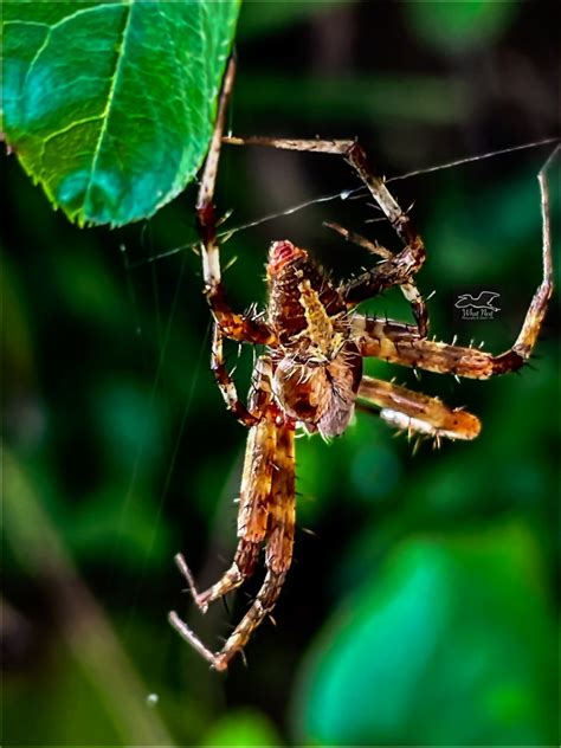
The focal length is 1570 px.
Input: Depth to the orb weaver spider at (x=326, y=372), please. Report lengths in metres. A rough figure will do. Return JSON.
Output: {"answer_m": 0.08}
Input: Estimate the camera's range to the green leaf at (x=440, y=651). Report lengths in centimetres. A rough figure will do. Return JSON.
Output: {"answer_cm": 10}
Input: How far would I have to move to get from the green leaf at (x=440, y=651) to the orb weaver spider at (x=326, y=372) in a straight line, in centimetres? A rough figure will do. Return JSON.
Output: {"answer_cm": 3}
